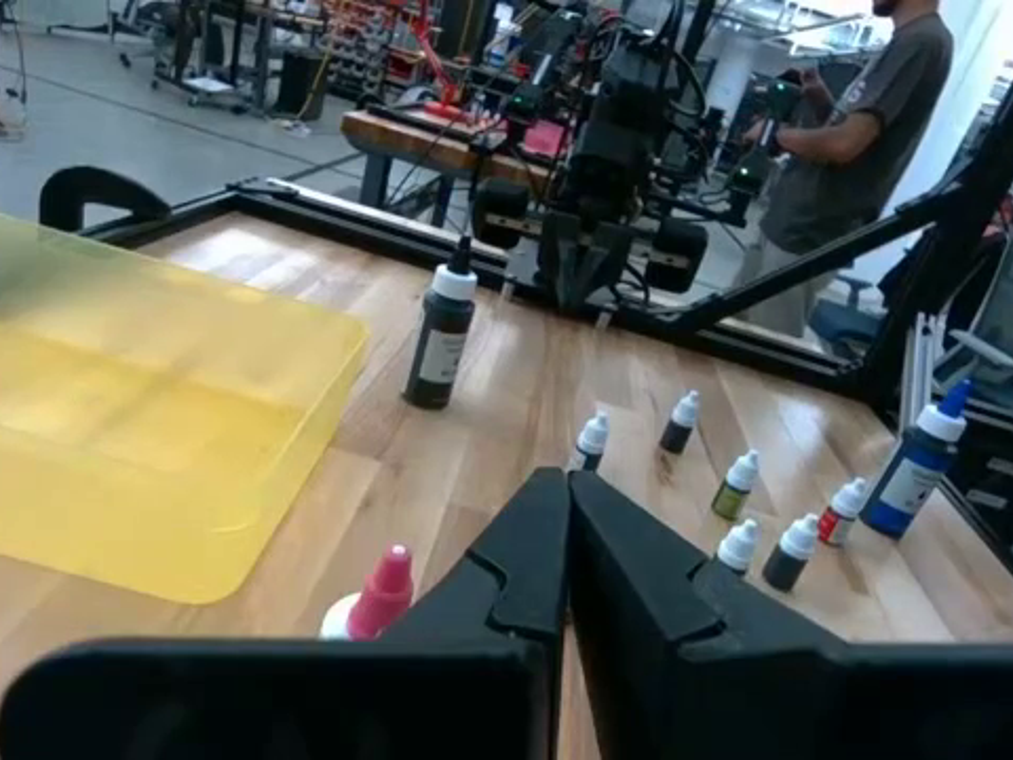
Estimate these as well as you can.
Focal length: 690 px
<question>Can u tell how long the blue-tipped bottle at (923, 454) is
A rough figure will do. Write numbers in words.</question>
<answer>twelve centimetres</answer>
